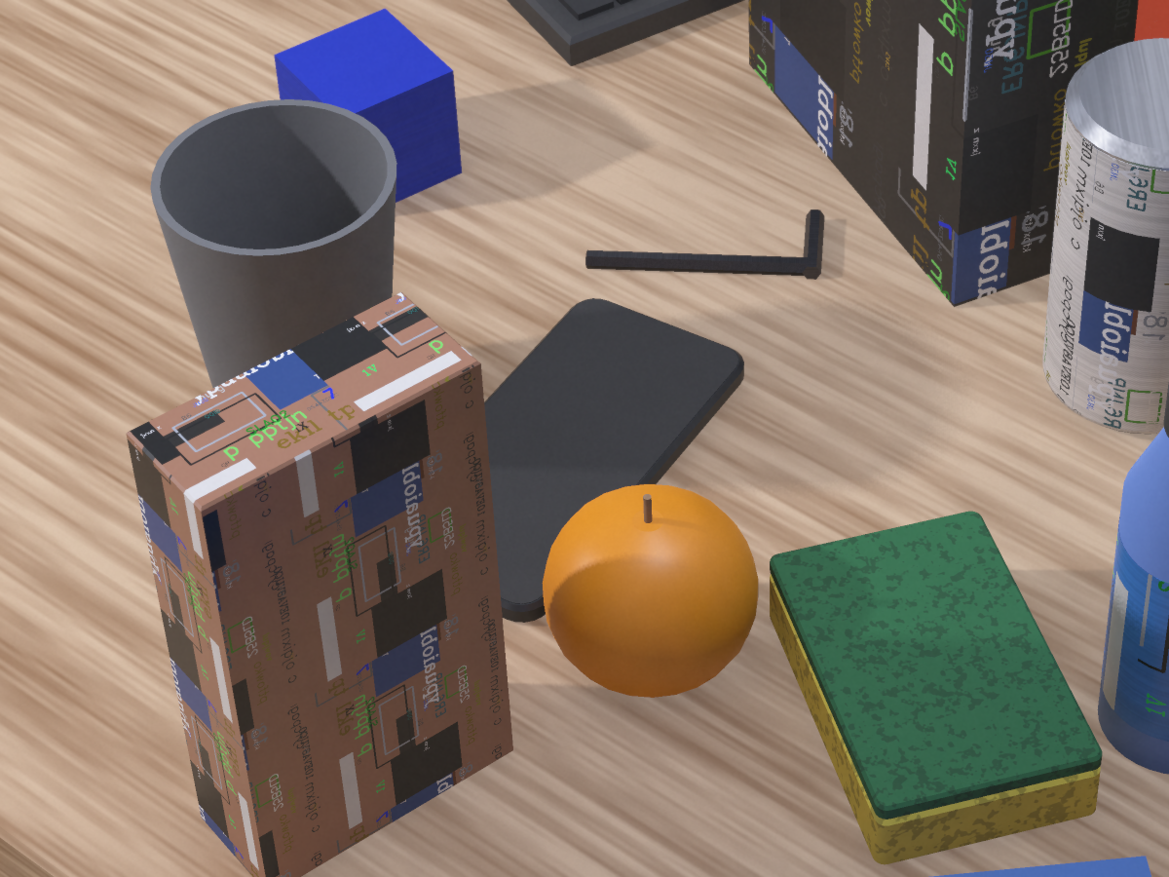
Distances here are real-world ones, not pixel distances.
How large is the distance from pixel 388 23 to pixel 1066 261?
0.284m

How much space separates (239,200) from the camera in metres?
1.035

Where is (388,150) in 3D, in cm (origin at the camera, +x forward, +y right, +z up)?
(99.9, -6.3, 9.3)

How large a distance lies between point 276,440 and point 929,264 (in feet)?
1.154

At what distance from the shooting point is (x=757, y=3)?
1175 millimetres

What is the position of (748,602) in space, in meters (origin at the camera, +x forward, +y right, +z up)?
(0.948, 0.050, -0.050)

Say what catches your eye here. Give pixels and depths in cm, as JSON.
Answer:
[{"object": "sponge", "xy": [932, 687], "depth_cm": 93.3}, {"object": "box", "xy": [329, 586], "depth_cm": 85.7}]

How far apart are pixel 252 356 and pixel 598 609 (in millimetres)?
152

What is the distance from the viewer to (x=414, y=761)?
0.928m

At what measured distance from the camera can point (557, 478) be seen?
1.031 metres

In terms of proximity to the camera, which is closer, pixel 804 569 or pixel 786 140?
pixel 804 569

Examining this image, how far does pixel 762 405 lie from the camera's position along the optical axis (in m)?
1.065

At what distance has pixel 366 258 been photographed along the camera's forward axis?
986 mm

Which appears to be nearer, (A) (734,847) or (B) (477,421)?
(B) (477,421)

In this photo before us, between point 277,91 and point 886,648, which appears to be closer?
point 886,648

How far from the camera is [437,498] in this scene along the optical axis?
2.840ft

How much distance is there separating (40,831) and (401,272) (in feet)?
0.896

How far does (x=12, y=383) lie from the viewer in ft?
3.570
